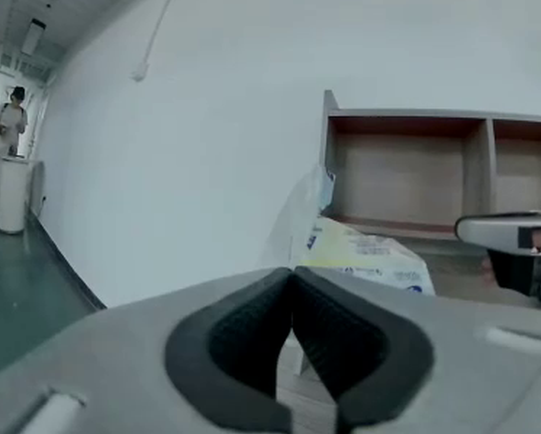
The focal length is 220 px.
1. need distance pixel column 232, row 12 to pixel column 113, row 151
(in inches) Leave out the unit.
35.2
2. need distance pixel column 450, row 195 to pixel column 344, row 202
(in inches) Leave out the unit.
9.7
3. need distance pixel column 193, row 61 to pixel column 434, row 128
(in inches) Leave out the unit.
35.0
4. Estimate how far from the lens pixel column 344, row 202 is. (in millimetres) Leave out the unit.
501
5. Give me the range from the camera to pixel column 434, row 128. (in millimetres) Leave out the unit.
346
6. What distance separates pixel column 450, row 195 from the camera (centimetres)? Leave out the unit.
39.3
